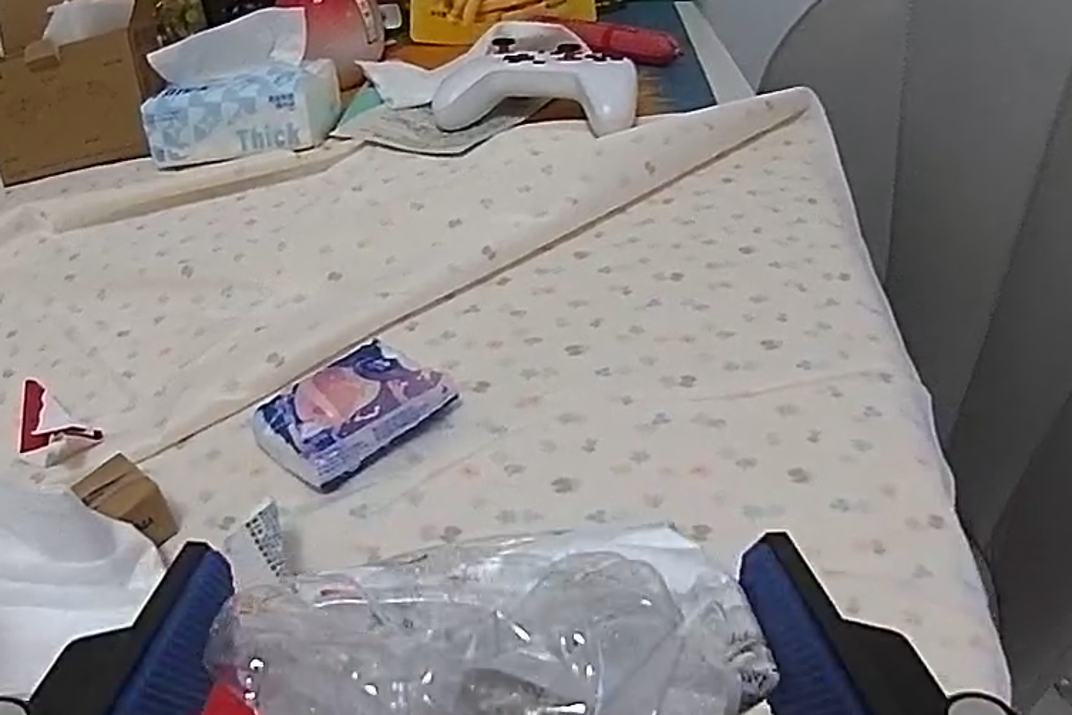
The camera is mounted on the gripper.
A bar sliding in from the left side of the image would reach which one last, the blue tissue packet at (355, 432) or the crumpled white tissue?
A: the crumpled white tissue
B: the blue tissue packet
B
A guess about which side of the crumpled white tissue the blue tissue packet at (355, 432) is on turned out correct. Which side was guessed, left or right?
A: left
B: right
B
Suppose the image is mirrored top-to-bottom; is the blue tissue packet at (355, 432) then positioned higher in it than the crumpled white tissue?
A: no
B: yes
A
